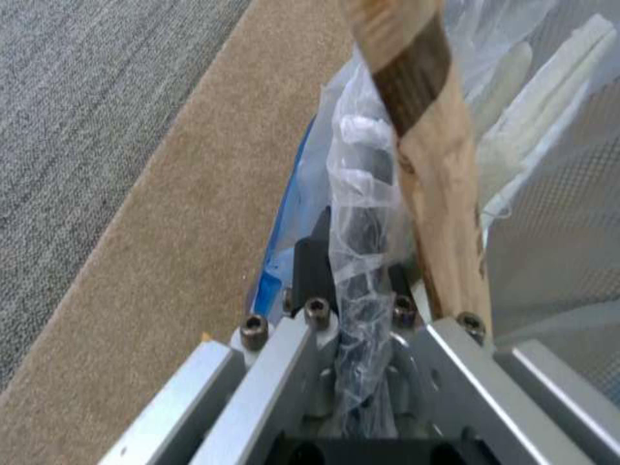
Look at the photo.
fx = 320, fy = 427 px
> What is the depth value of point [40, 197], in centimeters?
Maybe 36.1cm.
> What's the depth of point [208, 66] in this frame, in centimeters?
That's 46.5cm.
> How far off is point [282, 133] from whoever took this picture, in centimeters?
Roughly 45.0cm.
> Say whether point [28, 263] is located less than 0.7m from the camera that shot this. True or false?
True.
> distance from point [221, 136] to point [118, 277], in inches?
Somewhere around 7.2in.
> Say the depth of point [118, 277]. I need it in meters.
The depth is 0.349m.
